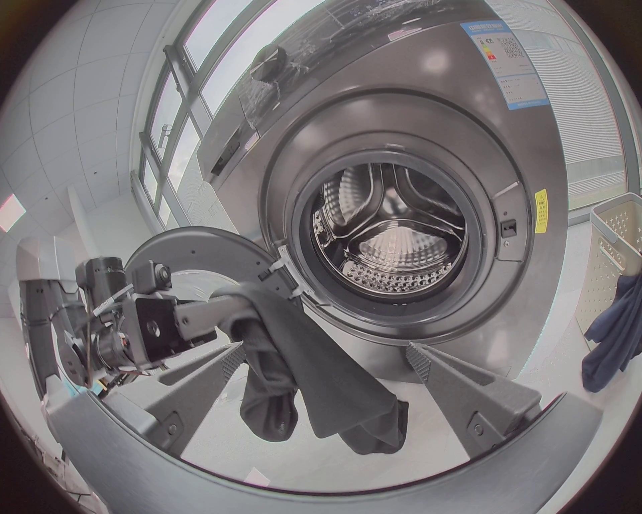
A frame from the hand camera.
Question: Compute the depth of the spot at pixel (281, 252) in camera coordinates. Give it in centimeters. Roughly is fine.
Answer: 38 cm

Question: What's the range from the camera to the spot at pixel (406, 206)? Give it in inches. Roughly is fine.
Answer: 18 in

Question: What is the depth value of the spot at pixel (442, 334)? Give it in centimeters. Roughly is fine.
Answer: 28 cm

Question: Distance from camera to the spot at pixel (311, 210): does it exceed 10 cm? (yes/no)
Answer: yes

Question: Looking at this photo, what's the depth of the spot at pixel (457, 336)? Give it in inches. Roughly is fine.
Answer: 10 in

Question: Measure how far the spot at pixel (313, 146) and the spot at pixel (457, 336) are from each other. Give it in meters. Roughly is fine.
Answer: 0.42 m

